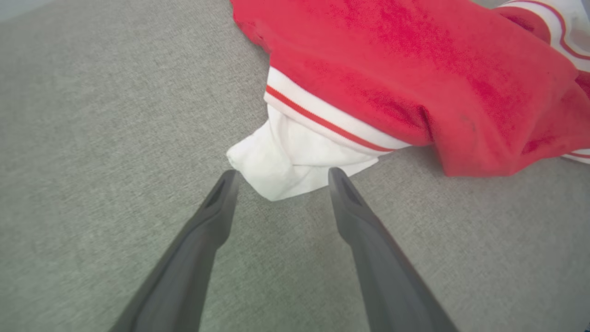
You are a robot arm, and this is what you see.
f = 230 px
Between pixel <431, 146> and pixel <248, 174>, the lens is nearest to pixel <248, 174>.
The actual distance between pixel <226, 127> and the white sleeve located at <295, 162> is close to 0.053 metres.
Between pixel <245, 56> and pixel <83, 197>, the one closer to the camera is pixel <83, 197>.
